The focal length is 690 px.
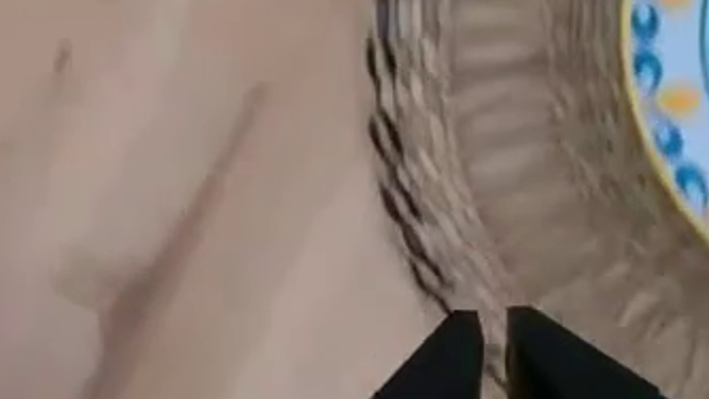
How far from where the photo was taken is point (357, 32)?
0.829 feet

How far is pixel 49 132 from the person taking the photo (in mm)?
286

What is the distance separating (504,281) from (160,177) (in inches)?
5.35

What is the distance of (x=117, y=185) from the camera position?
0.907ft

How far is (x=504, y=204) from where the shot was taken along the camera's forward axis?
0.767ft

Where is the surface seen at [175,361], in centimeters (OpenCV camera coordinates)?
(-6.7, 6.1, 26.5)

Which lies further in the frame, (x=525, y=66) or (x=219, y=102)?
(x=219, y=102)

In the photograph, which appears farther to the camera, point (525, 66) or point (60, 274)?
point (60, 274)

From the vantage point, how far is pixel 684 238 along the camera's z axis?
0.717 feet

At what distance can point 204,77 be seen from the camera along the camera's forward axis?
270 millimetres

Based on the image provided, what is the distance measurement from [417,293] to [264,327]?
0.193 ft

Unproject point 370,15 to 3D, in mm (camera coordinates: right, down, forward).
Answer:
(6, -66, 250)

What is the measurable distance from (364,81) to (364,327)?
8.9 cm

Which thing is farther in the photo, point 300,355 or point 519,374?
point 300,355

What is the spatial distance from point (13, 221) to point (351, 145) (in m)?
0.140

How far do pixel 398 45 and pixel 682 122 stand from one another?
0.326ft

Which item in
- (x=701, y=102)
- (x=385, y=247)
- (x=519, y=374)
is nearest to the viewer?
(x=519, y=374)

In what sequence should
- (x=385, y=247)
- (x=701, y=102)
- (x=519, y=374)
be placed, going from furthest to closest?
1. (x=385, y=247)
2. (x=701, y=102)
3. (x=519, y=374)

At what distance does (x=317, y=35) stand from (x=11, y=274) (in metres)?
0.153

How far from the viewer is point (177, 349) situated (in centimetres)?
26.5

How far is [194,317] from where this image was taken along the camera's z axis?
0.868 ft

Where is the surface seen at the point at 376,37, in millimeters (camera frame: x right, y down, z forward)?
(9, -57, 247)

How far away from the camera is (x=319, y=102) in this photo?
256 mm
